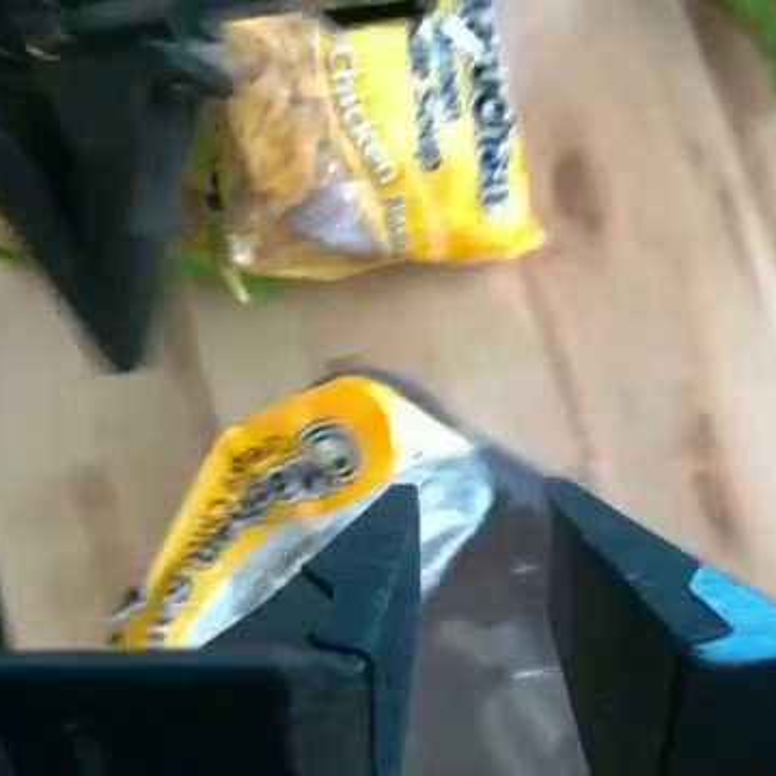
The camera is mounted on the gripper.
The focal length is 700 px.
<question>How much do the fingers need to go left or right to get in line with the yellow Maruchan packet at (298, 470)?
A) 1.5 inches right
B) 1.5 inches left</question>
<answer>B</answer>
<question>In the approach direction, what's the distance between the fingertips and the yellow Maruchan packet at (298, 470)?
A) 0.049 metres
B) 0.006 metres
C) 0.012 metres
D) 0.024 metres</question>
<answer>A</answer>
